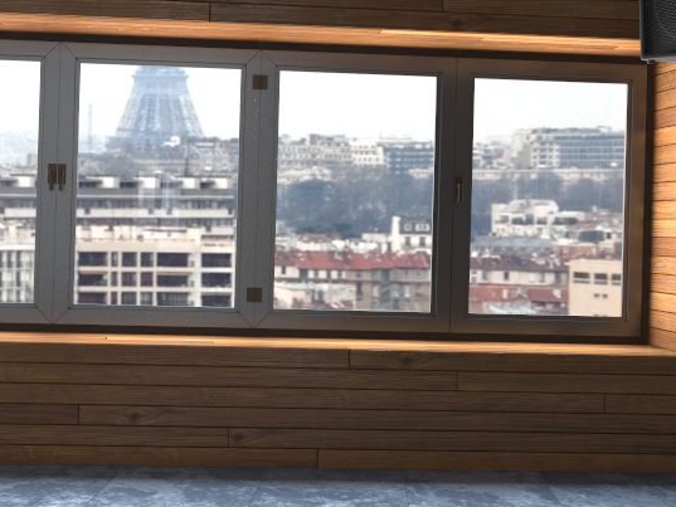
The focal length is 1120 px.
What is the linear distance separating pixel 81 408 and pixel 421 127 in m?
2.12

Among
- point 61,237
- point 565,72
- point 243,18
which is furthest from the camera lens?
point 565,72

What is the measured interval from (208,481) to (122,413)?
51 cm

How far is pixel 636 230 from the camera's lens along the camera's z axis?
5681 mm

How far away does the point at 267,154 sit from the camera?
5.36 meters

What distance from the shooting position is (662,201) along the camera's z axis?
5.57 m

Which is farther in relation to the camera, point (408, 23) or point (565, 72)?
point (565, 72)

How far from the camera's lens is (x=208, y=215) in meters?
5.34

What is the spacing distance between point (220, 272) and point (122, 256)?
1.57 feet

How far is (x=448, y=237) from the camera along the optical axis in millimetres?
5521

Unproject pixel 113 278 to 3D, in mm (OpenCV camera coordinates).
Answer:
(-1070, 121, 5270)

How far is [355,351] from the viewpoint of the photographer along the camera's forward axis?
197 inches

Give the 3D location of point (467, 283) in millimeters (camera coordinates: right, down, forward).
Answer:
(627, 146, 5557)

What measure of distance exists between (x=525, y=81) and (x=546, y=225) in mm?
720

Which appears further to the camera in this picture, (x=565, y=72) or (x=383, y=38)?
(x=565, y=72)

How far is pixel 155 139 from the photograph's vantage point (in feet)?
17.3

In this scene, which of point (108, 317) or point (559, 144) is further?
point (559, 144)

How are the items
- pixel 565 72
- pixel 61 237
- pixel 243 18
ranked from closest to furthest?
1. pixel 243 18
2. pixel 61 237
3. pixel 565 72

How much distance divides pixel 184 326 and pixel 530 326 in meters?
1.69

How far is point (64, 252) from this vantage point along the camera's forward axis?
521 centimetres

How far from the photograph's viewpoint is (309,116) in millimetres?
5410

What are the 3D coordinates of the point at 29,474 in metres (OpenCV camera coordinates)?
(-1.28, 0.92, 4.58)

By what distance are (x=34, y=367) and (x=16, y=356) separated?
9 centimetres
